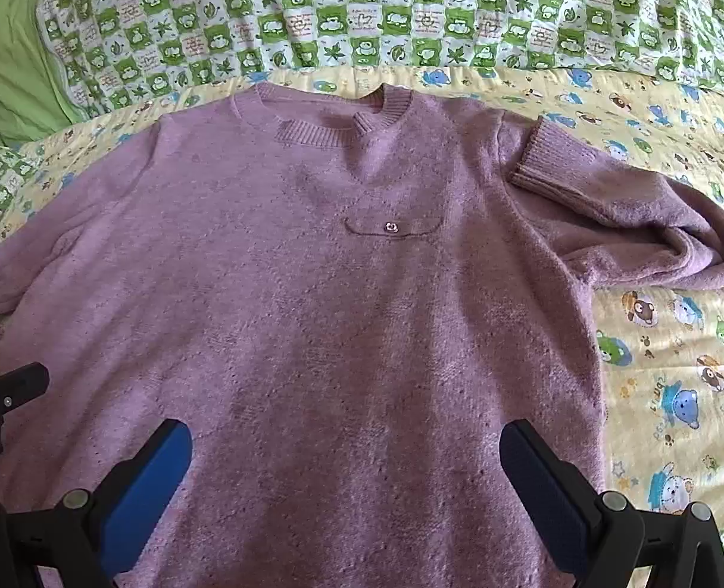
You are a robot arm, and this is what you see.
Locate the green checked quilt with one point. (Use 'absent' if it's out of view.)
379,1
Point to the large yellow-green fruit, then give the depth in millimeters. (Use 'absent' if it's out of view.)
absent
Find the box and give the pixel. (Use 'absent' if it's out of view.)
absent
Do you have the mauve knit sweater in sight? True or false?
true
